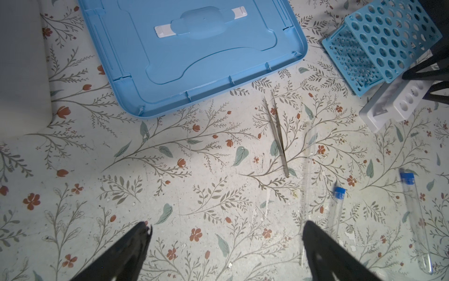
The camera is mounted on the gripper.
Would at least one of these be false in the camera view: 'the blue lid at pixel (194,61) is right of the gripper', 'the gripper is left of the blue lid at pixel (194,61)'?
yes
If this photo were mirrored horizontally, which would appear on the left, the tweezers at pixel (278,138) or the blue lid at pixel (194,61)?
the tweezers
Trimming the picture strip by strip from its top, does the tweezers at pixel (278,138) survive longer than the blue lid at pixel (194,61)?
yes
